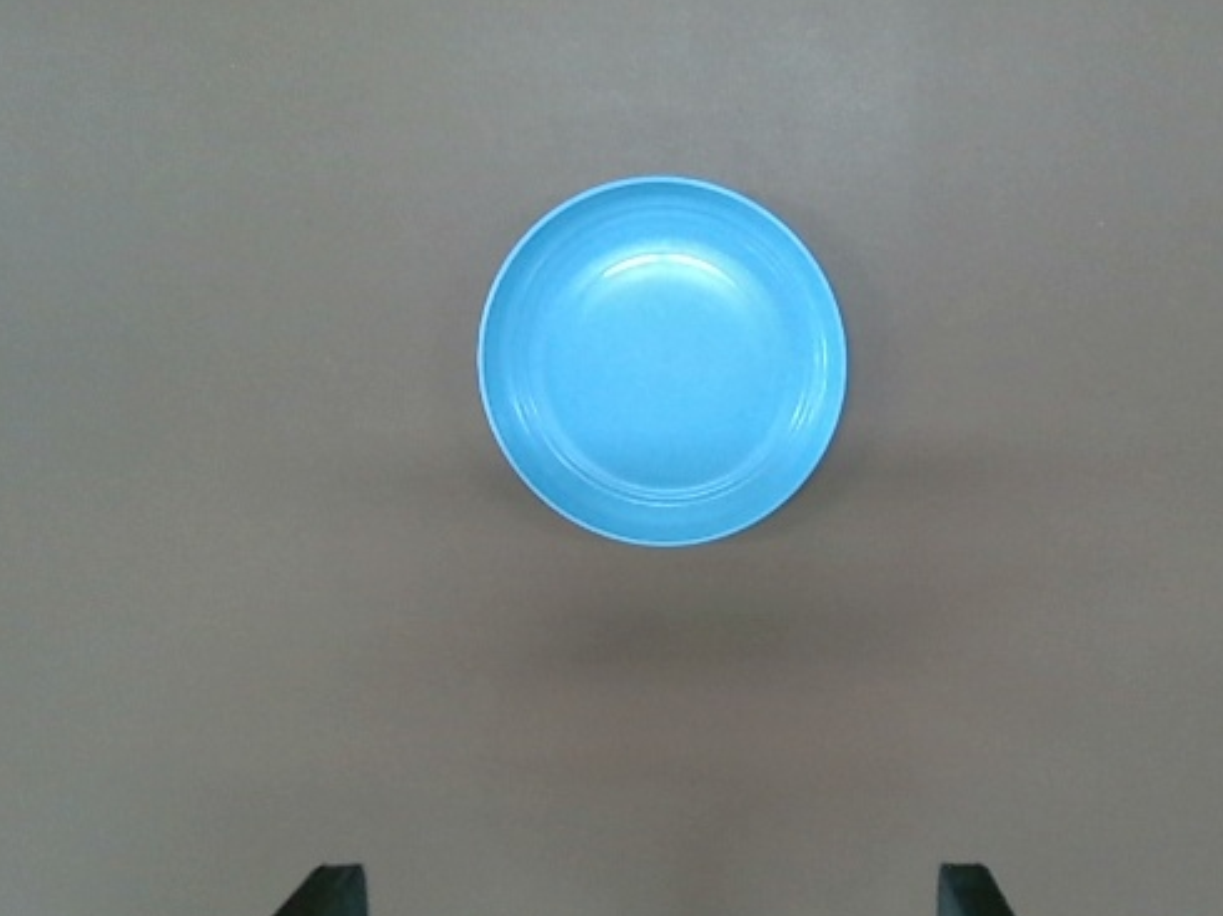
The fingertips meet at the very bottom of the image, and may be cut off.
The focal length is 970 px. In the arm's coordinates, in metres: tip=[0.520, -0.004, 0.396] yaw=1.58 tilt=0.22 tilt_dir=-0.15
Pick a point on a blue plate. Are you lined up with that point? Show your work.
Blue plate: pixel (662, 360)
Where the gripper would land: (720, 421)
Gap right in the picture ≈ -0.032 m
Gap up in the picture ≈ 0.033 m
Picture right, in the arm's axes = (cos(yaw), sin(yaw)) = (cos(1.58), sin(1.58)) = (-0.009, 1.000)
Picture up, in the arm's axes = (-sin(yaw), cos(yaw)) = (-1.000, -0.009)
Move = gap right × picture right + gap up × picture up = -0.032 × (-0.009, 1.000) + 0.033 × (-1.000, -0.009) = (-0.033, -0.032) m
New position = tip + move = (0.520, -0.004) + (-0.033, -0.032) = (0.487, -0.036) m
Distance to move = √((-0.033)² + (-0.032)²) = 0.046 m
Lined up (within 0.02 m)? 0.046 ≥ 0.02, so no
